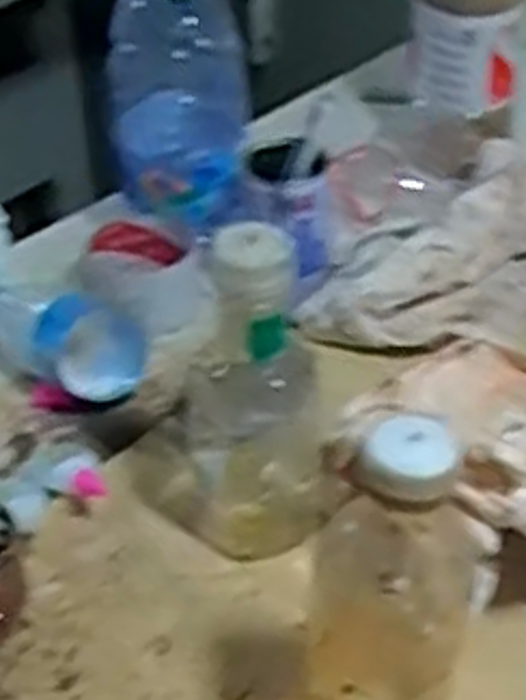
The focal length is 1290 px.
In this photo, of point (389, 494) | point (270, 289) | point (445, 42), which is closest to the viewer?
point (389, 494)

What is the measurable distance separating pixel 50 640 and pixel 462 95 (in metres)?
0.603

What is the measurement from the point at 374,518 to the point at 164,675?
212mm

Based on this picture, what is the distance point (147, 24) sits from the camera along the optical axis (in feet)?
3.069

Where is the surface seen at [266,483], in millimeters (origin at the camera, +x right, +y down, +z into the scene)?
(2, 76, 727)

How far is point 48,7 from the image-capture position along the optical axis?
2034mm

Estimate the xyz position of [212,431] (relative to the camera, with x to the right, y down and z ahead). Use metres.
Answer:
(-0.027, 0.044, 0.689)

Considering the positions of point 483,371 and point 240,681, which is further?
point 483,371

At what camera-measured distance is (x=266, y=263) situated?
0.636m

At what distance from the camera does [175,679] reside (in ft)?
2.231

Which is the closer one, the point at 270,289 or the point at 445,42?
the point at 270,289

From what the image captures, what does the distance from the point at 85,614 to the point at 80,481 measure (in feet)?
0.301

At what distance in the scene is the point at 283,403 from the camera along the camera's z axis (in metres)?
0.708

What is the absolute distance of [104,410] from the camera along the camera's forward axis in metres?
0.881

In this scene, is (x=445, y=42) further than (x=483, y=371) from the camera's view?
Yes

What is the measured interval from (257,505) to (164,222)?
0.304 m

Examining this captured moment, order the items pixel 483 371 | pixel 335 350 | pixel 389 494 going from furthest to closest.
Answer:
pixel 335 350 → pixel 483 371 → pixel 389 494

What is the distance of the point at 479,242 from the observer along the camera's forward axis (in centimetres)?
93.8

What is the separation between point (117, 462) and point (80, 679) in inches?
6.61

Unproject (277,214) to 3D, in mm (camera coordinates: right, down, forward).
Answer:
(10, -93, 904)

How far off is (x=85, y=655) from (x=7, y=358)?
26.8cm

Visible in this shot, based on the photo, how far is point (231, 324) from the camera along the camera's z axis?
2.147ft

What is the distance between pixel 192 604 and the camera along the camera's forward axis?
0.722 metres
